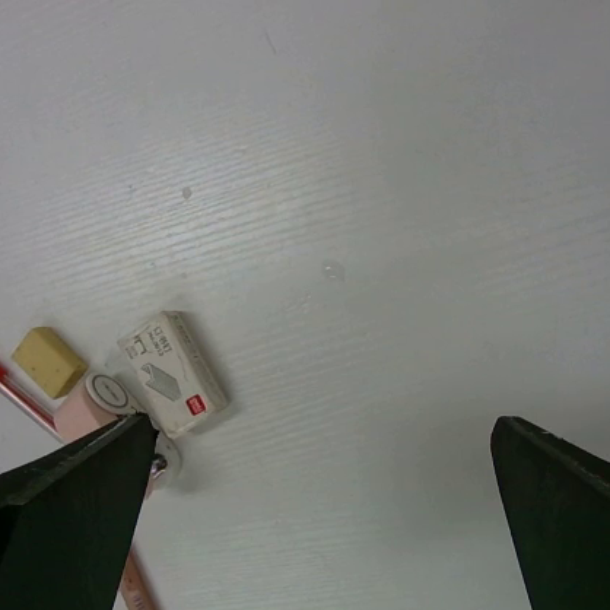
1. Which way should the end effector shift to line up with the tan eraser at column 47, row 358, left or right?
left
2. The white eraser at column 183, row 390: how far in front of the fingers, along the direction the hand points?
80 millimetres
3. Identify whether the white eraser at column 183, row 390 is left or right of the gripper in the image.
left
